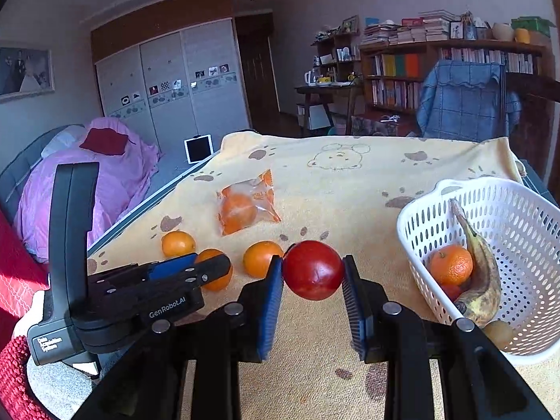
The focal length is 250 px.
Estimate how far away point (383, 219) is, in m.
0.289
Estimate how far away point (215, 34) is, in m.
2.892
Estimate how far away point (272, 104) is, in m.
5.342
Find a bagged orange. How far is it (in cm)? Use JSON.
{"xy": [245, 204], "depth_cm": 30.2}
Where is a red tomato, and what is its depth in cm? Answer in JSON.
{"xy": [312, 267], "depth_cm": 10.9}
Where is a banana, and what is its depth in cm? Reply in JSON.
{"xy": [479, 302], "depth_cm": 11.8}
